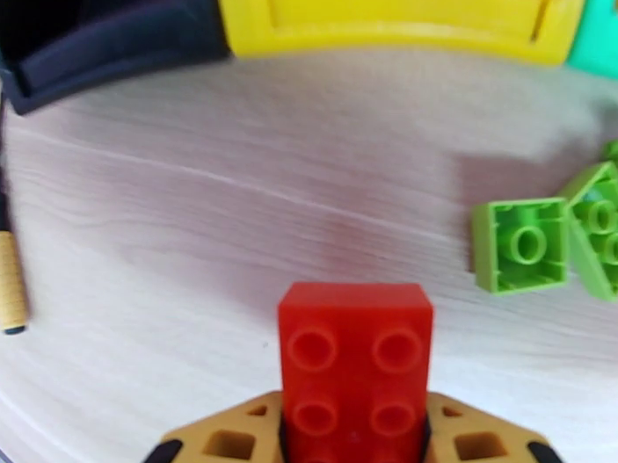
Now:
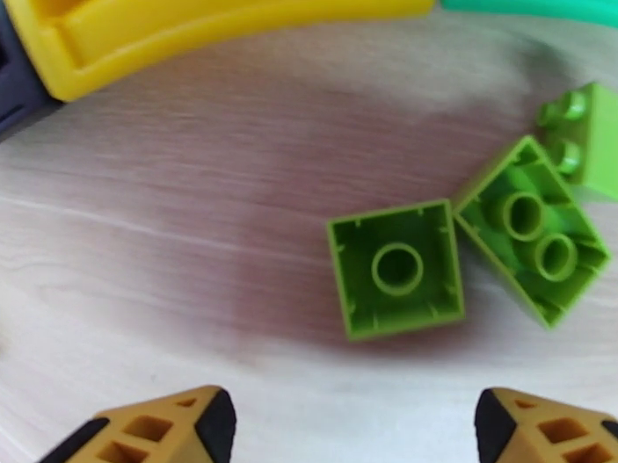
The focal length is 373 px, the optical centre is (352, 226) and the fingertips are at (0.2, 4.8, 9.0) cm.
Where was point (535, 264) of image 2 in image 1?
[604, 251]
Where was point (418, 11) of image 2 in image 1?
[553, 64]
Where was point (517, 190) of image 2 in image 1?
[597, 199]
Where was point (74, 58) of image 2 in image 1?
[271, 16]
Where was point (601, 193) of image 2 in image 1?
out of view
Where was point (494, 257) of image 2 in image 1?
[582, 244]
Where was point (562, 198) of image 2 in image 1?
out of view
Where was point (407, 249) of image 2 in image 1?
[535, 231]
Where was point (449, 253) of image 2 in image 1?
[560, 237]
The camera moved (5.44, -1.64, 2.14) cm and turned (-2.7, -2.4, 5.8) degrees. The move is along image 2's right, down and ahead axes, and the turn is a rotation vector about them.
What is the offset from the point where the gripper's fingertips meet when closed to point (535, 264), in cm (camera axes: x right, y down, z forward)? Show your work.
Same point in image 1: (604, 251)
Lens distortion: too large to triangulate
Depth by eye ≈ 9.4 cm
Right of the camera ≈ 5.1 cm
Down from the camera ≈ 1.0 cm
From the fingertips = (right, down, depth) - fingertips = (5.1, 1.0, 9.4) - (0.2, 4.8, 9.0) = (4.9, -3.8, 0.4) cm
Between the fingers? no
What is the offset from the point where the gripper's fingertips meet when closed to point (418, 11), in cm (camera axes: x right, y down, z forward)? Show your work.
Same point in image 1: (553, 64)
Lens distortion: too large to triangulate
Depth by eye ≈ 8.3 cm
Right of the camera ≈ 1.7 cm
Down from the camera ≈ -5.6 cm
From the fingertips = (right, down, depth) - fingertips = (1.7, -5.6, 8.3) - (0.2, 4.8, 9.0) = (1.5, -10.4, -0.7) cm
Between the fingers? no
